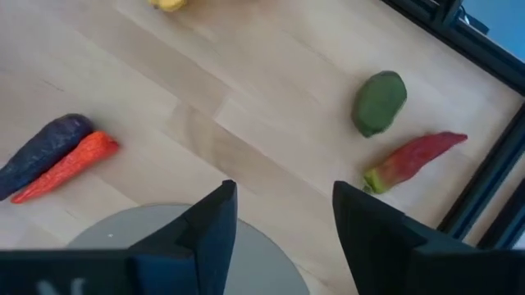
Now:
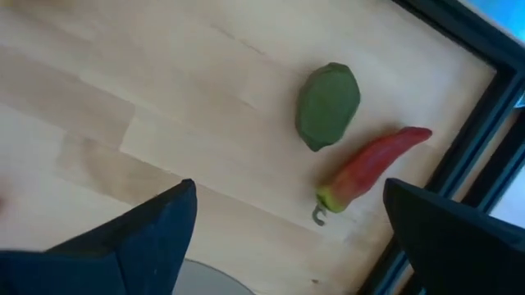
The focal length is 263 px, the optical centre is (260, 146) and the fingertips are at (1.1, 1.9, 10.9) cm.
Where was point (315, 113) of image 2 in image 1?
[369, 105]
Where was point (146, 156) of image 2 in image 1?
[232, 128]
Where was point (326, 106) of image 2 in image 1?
[378, 100]
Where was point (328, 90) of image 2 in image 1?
[381, 86]
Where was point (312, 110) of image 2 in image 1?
[367, 102]
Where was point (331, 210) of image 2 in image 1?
[376, 190]
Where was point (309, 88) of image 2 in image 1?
[366, 86]
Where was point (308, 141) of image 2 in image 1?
[361, 128]
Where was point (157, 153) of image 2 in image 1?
[240, 126]
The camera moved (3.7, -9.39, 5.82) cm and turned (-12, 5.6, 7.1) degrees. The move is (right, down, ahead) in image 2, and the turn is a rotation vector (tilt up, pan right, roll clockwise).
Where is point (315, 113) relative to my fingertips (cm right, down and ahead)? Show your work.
Same point in image 1: (369, 105)
Lens distortion: small
With the camera's turn undone = (369, 105) rotated by (12, -5.6, -7.1) degrees = (336, 36)
Parallax in y = 36 − 113 = -77 px
Pixels from centre = 36 − 146 = -110 px
Depth = (focal length × move down − pixels from centre × move ahead) / parallax = (263 × (-9.39) − (-110) × 5.82) / (-77) = (-2469.57 − (-640.2)) / (-77) = -1829.37 / (-77) = 23.8 cm
Right of the camera = (x − centre x) × depth / focal length = (315 − 260) × 23.8 / 263 = 5.0 cm
Down from the camera = (y − centre y) × depth / focal length = (113 − 146) × 23.8 / 263 = -3.0 cm
From the fingertips = (right, down, depth) − fingertips = (5.0, -3.0, 23.8) − (1.1, 1.9, 10.9) = (3.9, -4.9, 12.9) cm
Is that point where the fingertips would close? no
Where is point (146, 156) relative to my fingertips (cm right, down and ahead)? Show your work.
Same point in image 1: (232, 128)
Lens distortion: small
With the camera's turn undone = (232, 128) rotated by (12, -5.6, -7.1) degrees = (198, 76)
Parallax in y = 76 − 156 = -80 px
Pixels from centre = 76 − 146 = -70 px
Depth = (focal length × move down − pixels from centre × move ahead) / parallax = (263 × (-9.39) − (-70) × 5.82) / (-80) = (-2469.57 − (-407.4)) / (-80) = -2062.17 / (-80) = 25.8 cm
Right of the camera = (x − centre x) × depth / focal length = (146 − 260) × 25.8 / 263 = -11.2 cm
Down from the camera = (y − centre y) × depth / focal length = (156 − 146) × 25.8 / 263 = 1.0 cm
From the fingertips = (right, down, depth) − fingertips = (-11.2, 1.0, 25.8) − (1.1, 1.9, 10.9) = (-12.3, -0.9, 14.9) cm
Is that point where the fingertips would close? no
